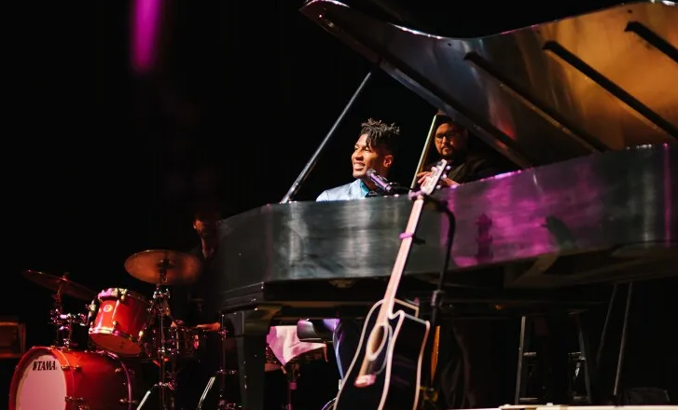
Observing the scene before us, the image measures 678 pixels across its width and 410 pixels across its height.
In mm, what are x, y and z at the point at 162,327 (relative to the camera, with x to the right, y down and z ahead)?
(-1047, 728, 11283)

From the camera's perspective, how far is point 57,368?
1187cm

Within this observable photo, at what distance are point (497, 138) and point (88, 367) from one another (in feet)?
15.4

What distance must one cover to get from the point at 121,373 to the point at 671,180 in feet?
23.7

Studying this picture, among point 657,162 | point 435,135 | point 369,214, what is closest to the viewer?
point 657,162

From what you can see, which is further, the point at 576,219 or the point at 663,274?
the point at 663,274

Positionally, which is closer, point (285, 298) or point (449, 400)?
point (285, 298)

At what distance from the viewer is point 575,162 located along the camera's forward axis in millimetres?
5649

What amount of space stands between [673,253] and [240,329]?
196cm

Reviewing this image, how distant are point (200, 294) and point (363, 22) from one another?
5.84 feet

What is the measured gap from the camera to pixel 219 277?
7208 mm

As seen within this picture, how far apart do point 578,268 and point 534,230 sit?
0.86 meters

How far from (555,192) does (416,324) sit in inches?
23.7

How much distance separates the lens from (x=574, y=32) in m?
6.36

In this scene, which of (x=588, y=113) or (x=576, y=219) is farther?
(x=588, y=113)

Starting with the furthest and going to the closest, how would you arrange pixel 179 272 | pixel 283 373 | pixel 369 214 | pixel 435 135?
pixel 283 373
pixel 179 272
pixel 435 135
pixel 369 214

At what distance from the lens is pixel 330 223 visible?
653 cm

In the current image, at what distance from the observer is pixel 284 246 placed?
260 inches

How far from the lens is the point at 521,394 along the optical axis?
29.0 ft

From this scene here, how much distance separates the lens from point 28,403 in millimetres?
12285

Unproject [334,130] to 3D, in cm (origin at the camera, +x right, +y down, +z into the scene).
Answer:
(-2, -31, 794)

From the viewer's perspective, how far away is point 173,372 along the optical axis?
11476mm

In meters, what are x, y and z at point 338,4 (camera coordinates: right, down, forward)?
(0.00, -0.79, 7.49)
